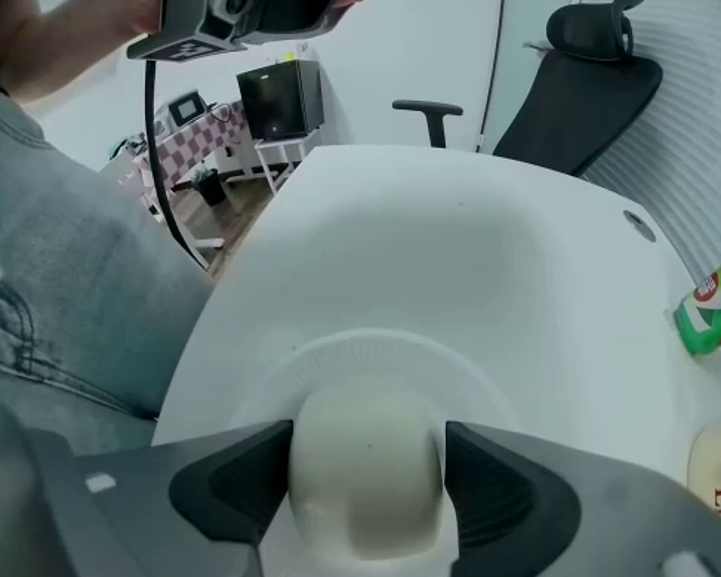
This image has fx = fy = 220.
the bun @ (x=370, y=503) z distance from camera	5.4 centimeters
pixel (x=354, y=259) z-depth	17.1 centimeters
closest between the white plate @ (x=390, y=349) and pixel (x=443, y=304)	the white plate @ (x=390, y=349)
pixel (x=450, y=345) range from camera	12.4 centimeters
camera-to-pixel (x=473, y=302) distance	14.0 centimeters
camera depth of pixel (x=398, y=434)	6.9 centimeters
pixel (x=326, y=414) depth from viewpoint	7.5 centimeters
